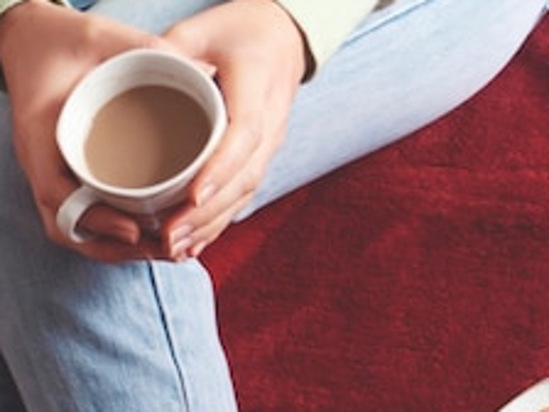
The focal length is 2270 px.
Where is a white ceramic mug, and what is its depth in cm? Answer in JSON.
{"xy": [138, 133], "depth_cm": 105.0}
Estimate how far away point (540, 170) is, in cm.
133.1
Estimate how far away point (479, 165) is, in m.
1.335
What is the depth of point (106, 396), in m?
1.123
